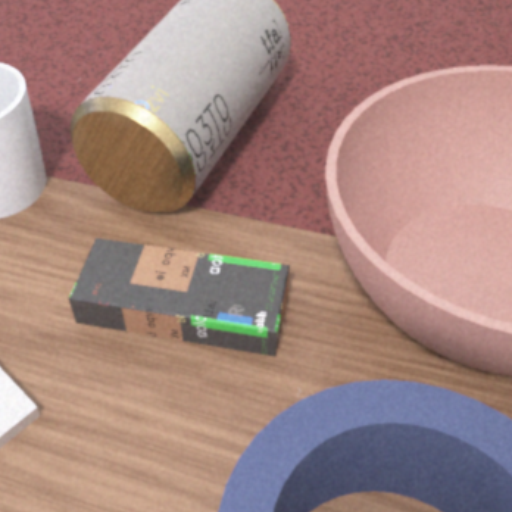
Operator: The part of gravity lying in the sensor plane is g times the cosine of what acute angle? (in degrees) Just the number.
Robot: 49
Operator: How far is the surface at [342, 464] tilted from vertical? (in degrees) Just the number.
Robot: 0
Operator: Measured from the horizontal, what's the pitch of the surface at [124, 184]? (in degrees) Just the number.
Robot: 90
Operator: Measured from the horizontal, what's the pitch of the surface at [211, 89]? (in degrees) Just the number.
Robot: 49
